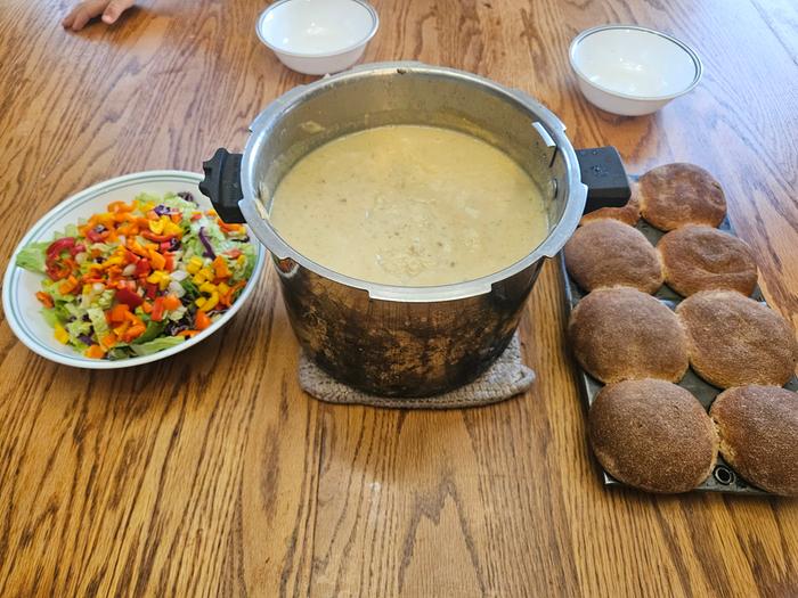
What's the distance to the creamy soup at <409, 207> from the camera position? I need it in m. Roughly is fine. Leave out the unit.
=> 0.66
How much is the width of the round bun at <652, 435>? I need it in m. Roughly is fine. Leave out the unit.
=> 0.10
In person, which is bigger, the metal pot rim at <404, 291> or the ceramic bowl at <633, 68>?
=> metal pot rim
The creamy soup at <409, 207>, length end to end? I need it in m. Roughly is fine. Leave out the unit.
=> 0.23
I need to know which of the ceramic bowl at <633, 68> and the woven trivet at <465, 395> is farther from the camera.
=> ceramic bowl
